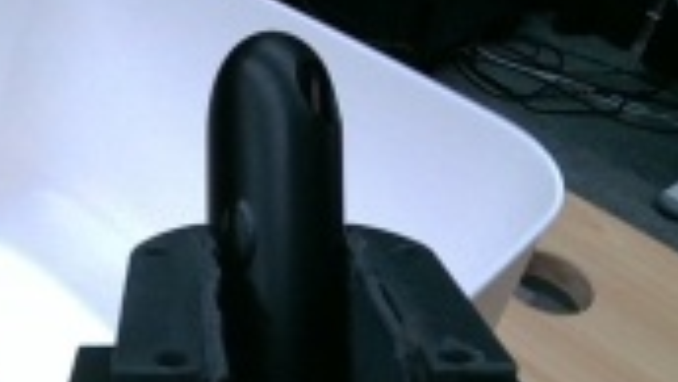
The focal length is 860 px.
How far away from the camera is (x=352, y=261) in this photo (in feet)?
0.33

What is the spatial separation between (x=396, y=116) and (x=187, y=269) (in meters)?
0.21

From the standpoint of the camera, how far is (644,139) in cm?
202.2

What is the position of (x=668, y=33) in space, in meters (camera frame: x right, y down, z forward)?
(0.787, -0.380, 2.259)

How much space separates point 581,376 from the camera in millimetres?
408

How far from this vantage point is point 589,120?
204.3 cm

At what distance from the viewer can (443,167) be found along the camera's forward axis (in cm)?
29.3

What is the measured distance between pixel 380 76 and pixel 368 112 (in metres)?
0.01

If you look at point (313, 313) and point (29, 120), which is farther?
point (29, 120)

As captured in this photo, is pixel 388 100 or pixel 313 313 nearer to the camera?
pixel 313 313

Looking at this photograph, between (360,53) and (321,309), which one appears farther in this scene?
(360,53)

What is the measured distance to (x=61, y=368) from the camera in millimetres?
341

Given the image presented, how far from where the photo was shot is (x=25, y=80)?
0.38 m

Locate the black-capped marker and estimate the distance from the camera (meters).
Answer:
(273, 238), 0.098 meters

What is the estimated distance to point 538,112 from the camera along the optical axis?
2.03 m

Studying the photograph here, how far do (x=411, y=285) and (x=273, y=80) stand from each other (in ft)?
0.10

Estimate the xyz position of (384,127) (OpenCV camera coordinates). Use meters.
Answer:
(0.014, -0.021, 0.302)

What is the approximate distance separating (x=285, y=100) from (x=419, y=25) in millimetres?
1821
